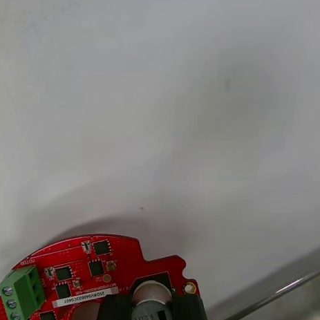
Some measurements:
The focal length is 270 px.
Estimate depth: the circuit board at (83,270). Roughly is fine. Say it as you would aloud.
eleven centimetres

Find the distance between the spot at (148,196) and the camera. Roughly is fine. Say it as you would aloud.
thirteen centimetres

Camera distance of the spot at (41,87)? Roughly is fine. Say it as you would aloud.
eleven centimetres

Say how far the spot at (246,110) is from the circuit board at (83,270). Roughly is fine. Say it as you would aloud.
ten centimetres

camera to the spot at (310,89) distance pls
Roughly is fine. Say it as you would aloud.
thirteen centimetres

The spot at (310,89) and the spot at (116,9): distance? Roughly is fine. Say it as you would aloud.
nine centimetres

In this picture, how far from the camera is the spot at (116,9)? Roughly is fine. Say it as you would aloud.
eleven centimetres

Estimate how far the spot at (41,87) lies from the spot at (148,196) in the physical scene. Roughly is fine. Say it as you would aloud.
six centimetres

